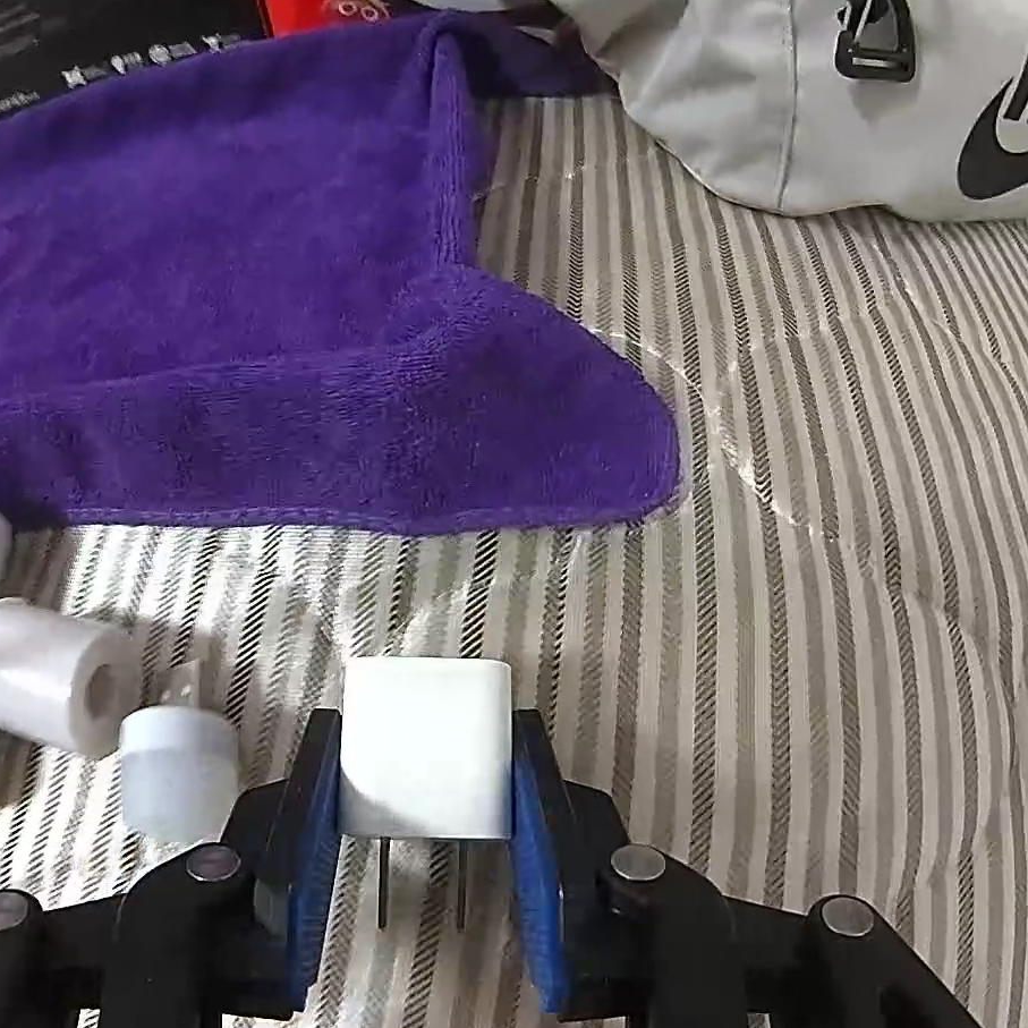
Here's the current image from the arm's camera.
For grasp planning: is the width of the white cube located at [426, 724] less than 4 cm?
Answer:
yes
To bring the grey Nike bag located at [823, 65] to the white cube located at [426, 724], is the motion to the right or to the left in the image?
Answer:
left
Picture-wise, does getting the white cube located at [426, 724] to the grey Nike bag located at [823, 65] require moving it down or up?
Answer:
up
